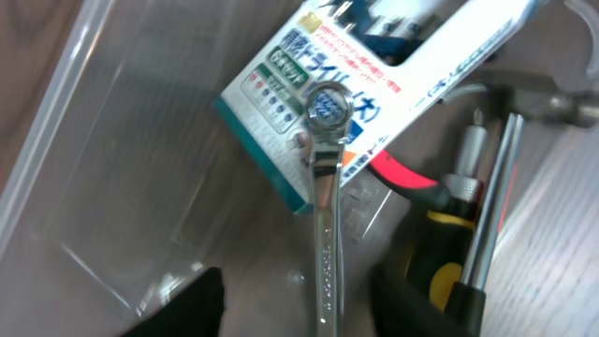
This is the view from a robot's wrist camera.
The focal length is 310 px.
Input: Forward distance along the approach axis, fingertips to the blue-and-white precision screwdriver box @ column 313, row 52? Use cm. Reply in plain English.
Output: In the pointing direction, the distance still to close between the jaws and the blue-and-white precision screwdriver box is 8.5 cm.
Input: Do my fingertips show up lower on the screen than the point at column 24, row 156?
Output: Yes.
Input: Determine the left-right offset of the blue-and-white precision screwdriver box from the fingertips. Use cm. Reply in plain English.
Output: The sideways correction needed to align the end effector with the blue-and-white precision screwdriver box is 0.6 cm to the right.
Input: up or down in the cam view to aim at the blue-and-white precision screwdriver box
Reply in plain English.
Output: For the jaws to point directly at the blue-and-white precision screwdriver box, the camera frame direction is up.
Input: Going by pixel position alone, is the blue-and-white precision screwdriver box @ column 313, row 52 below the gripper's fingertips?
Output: No.
